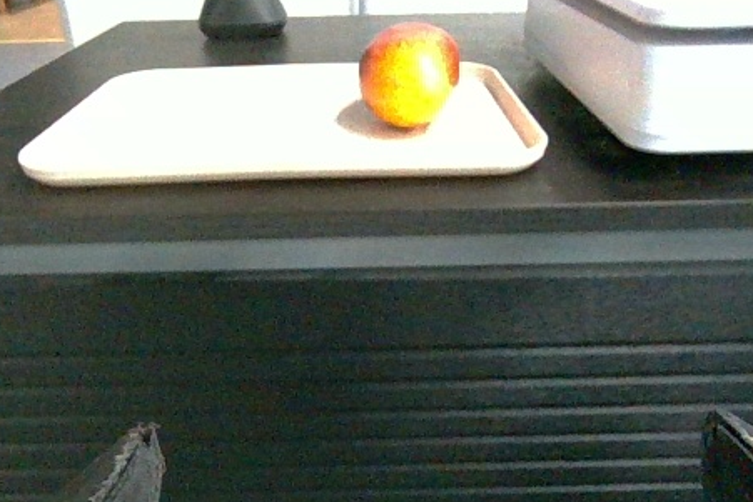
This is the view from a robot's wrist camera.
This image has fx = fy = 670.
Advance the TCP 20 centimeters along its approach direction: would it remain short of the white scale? yes
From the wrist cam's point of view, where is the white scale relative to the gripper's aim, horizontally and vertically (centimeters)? right by 16.5, then up by 0.1
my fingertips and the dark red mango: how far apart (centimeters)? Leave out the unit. 33.6
